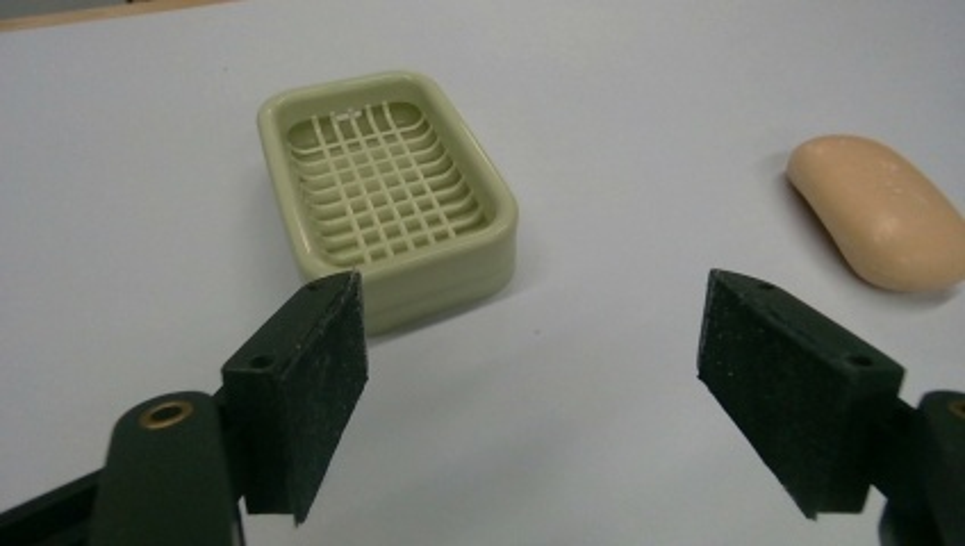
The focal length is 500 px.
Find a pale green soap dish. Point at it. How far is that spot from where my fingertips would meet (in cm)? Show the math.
Where the fingertips would meet: at (524, 306), depth ~ 11.4 cm
Pale green soap dish: at (388, 189), depth ~ 21.3 cm
Forward = object depth - fingertip depth = 21.3 - 11.4 = 9.9 cm
Right of the fingertips ~ -5.0 cm
Down from the fingertips ~ -4.3 cm
Distance = sqrt(forward**2 + right**2 + down**2) = sqrt(9.9**2 + (-5.0)**2 + (-4.3)**2) = 11.9 cm
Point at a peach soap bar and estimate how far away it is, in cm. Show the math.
Pixel: (875, 210)
Opposite edges: (808, 142), (953, 287)
Size in pixels = sqrt((953 - 808)**2 + (287 - 142)**2) = 205 px
True size ~ 8.7 cm
Distance = focal length * true size / size in pixels = 500 * 8.7 / 205 = 21.2 cm
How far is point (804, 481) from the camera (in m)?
0.072
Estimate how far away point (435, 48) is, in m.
0.319
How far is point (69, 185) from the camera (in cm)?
23.0
